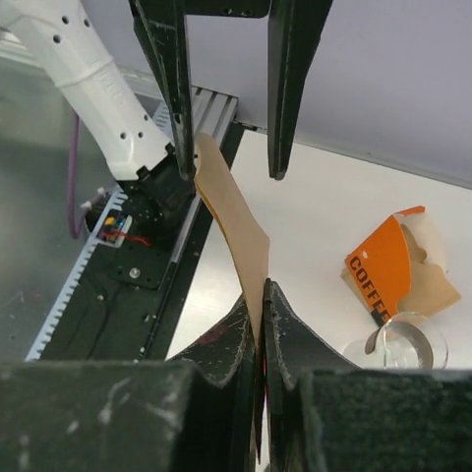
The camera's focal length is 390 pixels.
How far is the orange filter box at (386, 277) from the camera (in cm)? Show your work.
Physical size ≈ 13.7 cm
Endpoints: (356, 294), (443, 247)
Size in the image = √((443 − 356)² + (294 − 247)²) = 99 px
Distance = focal length × physical size ÷ size in the image = 390 × 13.7 ÷ 99 = 54.0 cm
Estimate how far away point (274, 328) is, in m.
0.097
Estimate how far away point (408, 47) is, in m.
0.591
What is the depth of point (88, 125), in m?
0.405
